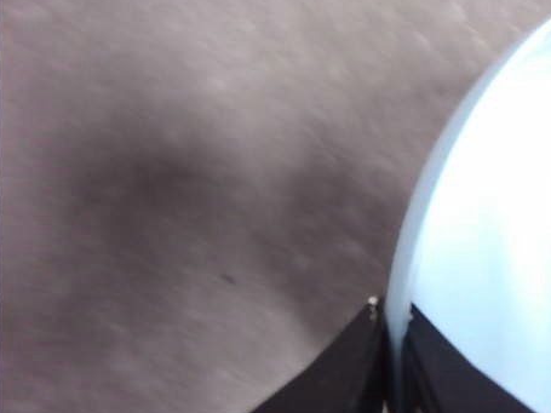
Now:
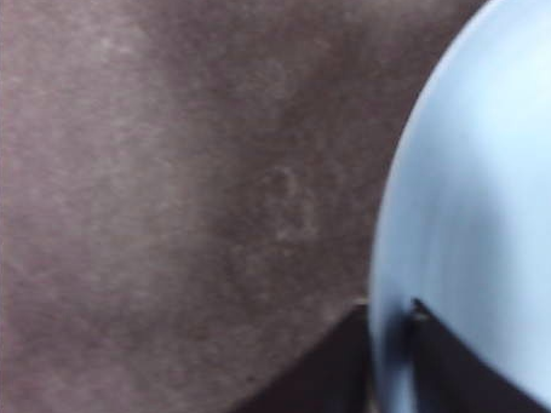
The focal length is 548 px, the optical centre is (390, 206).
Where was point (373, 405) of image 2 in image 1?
on the gripper
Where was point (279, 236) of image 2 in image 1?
out of view
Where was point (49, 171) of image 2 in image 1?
out of view
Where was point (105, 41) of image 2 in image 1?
out of view
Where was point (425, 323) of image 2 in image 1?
on the gripper
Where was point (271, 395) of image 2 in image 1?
on the gripper
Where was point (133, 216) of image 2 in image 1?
out of view
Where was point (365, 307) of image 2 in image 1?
on the gripper
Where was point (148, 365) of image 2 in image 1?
out of view
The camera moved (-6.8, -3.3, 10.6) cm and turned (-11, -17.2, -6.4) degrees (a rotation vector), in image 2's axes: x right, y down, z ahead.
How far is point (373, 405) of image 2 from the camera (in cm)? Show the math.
Same point in image 1: it moves with the camera, so can't triangulate
Estimated depth ≈ 12.9 cm
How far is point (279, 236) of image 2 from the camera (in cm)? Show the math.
Same point in image 1: out of view, so can't triangulate
Estimated depth ≈ 16.9 cm
